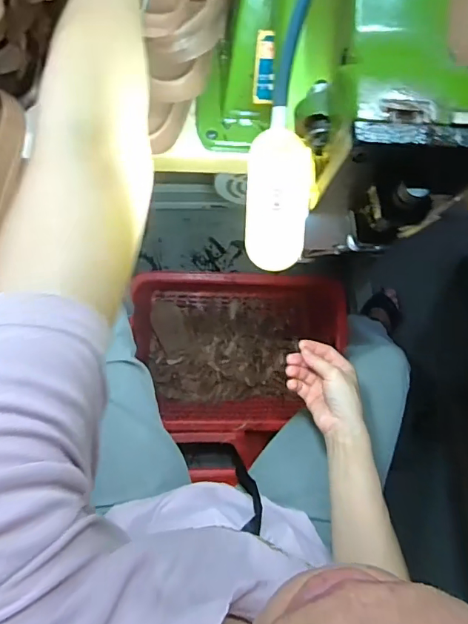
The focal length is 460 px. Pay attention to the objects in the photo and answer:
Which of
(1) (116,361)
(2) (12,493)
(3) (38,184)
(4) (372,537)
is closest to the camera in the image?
(2) (12,493)

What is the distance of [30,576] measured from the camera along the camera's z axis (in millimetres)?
180

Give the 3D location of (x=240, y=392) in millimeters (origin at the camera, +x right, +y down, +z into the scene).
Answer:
(16, 204, 1168)

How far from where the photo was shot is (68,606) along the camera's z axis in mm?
189

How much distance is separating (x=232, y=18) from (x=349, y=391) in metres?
0.430

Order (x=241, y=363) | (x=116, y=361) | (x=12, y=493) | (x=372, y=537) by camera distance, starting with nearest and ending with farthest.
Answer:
1. (x=12, y=493)
2. (x=372, y=537)
3. (x=116, y=361)
4. (x=241, y=363)

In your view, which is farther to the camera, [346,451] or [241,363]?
[241,363]

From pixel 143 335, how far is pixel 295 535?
611 mm

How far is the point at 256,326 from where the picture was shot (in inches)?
46.41

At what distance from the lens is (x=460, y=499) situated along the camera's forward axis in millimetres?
1142

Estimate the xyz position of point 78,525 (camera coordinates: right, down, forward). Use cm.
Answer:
(-7.1, 9.8, 21.1)

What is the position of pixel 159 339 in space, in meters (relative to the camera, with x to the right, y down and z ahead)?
(-0.183, 0.067, 1.133)

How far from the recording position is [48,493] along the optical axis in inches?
7.83

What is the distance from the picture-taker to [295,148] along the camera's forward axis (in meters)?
0.266

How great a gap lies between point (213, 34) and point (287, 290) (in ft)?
2.477

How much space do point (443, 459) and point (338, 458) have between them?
0.802 metres

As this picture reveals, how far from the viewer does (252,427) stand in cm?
105.2

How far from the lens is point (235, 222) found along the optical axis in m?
1.225

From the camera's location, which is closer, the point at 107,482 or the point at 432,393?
the point at 107,482

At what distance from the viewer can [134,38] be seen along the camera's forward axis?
33.7 centimetres

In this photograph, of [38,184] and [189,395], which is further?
[189,395]

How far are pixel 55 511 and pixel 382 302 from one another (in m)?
1.072

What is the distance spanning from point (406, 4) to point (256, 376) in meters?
0.981
